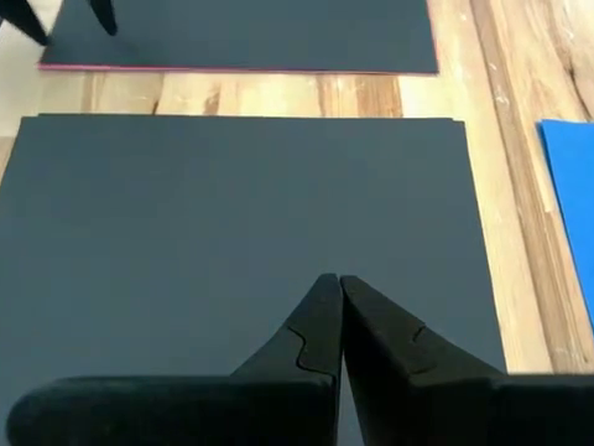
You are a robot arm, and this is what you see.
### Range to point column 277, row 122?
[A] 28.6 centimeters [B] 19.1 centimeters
[A]

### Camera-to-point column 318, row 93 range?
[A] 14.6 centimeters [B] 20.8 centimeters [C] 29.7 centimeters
[C]

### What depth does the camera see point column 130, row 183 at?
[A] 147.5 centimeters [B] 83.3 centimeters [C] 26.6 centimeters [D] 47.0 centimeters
[C]

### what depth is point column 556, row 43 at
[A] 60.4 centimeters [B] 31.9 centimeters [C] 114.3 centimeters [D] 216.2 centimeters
[B]

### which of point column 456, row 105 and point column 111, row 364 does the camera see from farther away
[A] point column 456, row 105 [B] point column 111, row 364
[A]

